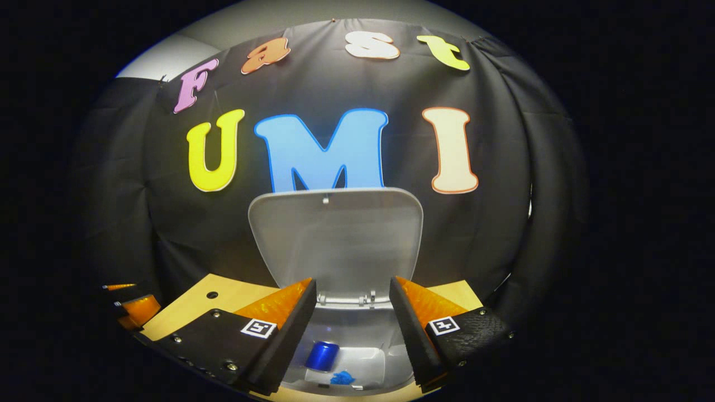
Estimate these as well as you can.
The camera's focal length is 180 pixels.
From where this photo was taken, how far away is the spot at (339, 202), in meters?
0.166 metres
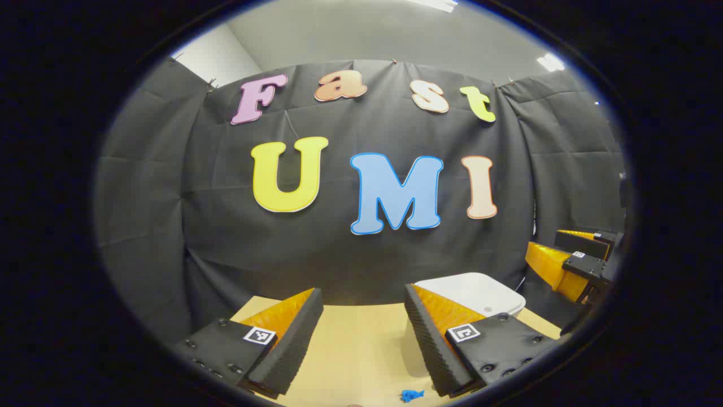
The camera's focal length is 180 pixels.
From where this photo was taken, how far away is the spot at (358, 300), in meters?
0.549 metres
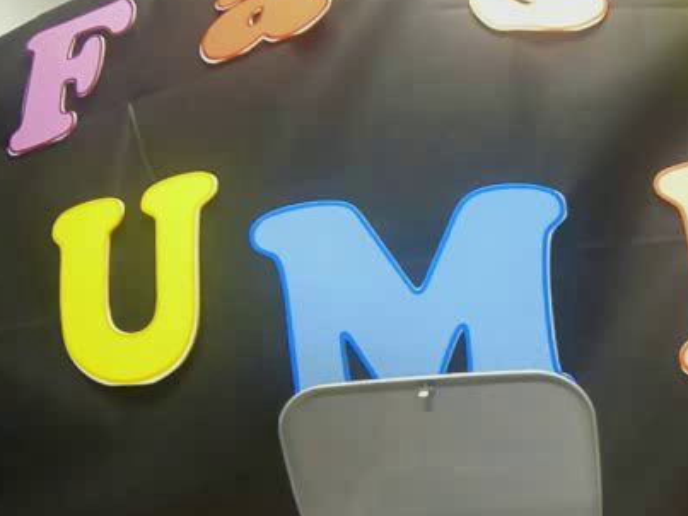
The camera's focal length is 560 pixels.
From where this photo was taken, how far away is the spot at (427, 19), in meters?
0.668 metres
